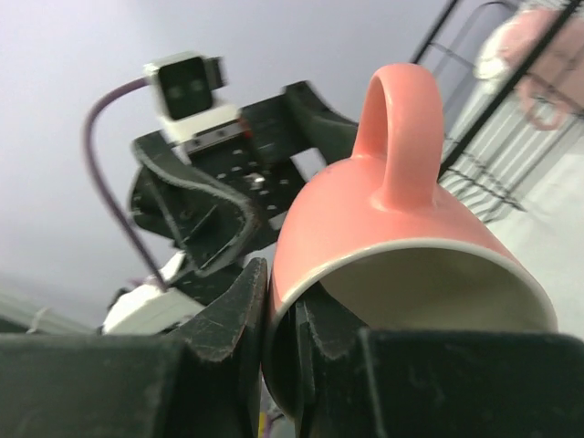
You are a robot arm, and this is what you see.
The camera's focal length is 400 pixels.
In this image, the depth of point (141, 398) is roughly 3.0 cm.
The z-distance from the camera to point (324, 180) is 14.2 cm.
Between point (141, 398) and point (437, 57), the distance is 86.1 cm.
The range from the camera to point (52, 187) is 71.5 cm.
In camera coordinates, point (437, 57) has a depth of 76.9 cm.
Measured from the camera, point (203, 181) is 22.5 cm away.
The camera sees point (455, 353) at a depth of 3.3 cm.
